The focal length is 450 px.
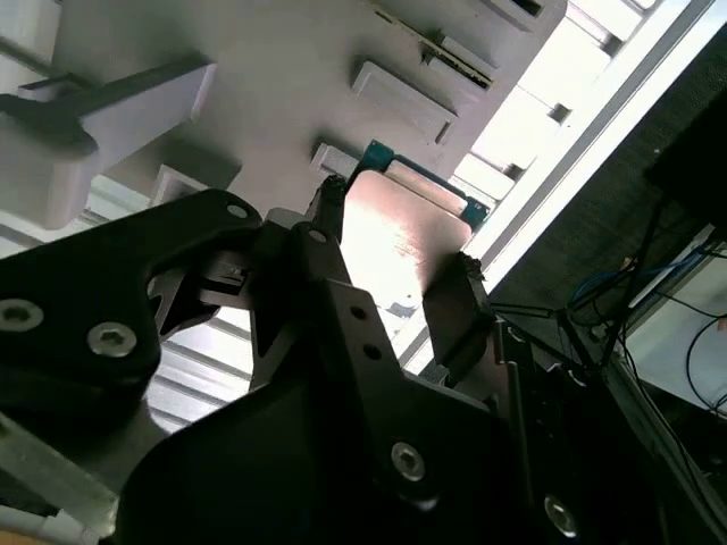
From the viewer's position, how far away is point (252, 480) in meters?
0.059

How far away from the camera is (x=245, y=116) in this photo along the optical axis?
249 mm

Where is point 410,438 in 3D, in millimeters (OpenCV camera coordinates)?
(7, 25, 66)

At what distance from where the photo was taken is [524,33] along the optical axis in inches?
8.79

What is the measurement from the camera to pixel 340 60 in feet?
0.763

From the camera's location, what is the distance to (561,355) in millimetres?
1044

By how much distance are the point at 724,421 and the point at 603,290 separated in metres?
0.820

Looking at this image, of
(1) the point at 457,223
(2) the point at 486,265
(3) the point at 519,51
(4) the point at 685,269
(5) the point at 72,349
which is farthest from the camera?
(4) the point at 685,269

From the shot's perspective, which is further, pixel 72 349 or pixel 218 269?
pixel 218 269

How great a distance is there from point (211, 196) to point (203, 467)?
0.068 meters

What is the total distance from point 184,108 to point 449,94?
0.138 m

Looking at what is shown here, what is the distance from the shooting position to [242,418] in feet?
0.216

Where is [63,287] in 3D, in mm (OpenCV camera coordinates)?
(-45, 3, 67)

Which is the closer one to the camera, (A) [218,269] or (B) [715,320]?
(A) [218,269]

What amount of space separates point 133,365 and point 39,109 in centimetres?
10.3

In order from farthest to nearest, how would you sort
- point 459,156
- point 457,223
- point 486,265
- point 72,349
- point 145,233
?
point 486,265 → point 459,156 → point 457,223 → point 145,233 → point 72,349

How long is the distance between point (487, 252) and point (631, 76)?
4.95 inches

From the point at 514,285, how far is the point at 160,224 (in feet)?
4.313

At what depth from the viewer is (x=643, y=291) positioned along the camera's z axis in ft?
3.393

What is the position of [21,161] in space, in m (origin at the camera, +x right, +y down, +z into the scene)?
(-0.091, -0.029, 0.119)

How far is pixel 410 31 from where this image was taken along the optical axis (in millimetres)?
213

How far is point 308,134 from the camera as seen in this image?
0.253 m

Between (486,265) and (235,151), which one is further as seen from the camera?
(486,265)
